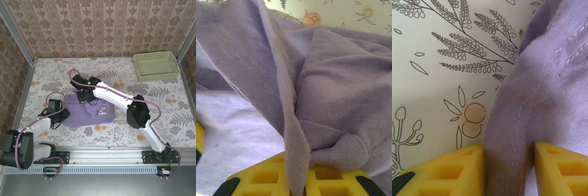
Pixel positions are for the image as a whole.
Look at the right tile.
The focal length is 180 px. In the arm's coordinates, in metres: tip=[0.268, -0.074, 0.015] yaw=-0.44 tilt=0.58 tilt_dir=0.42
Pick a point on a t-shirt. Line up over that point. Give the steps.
T-shirt: pixel (576, 78)
Going straight down, the gripper lands at: (510, 150)
Gap right in the image ~ 0.026 m
Gap up in the image ~ 0.036 m
Image right, in the arm's axes = (cos(yaw), sin(yaw)) = (cos(-0.44), sin(-0.44)) = (0.905, -0.426)
Image up, in the arm's axes = (-sin(yaw), cos(yaw)) = (0.426, 0.905)
Move = gap right * image right + gap up * image up = 0.026 * (0.905, -0.426) + 0.036 * (0.426, 0.905) = (0.039, 0.022) m
Target = tip + move = (0.268, -0.074) + (0.039, 0.022) = (0.307, -0.052) m
Distance to move = sqrt(0.039**2 + 0.022**2) = 0.045 m
Already lined up (within 0.02 m)? 0.045 >= 0.02, so no
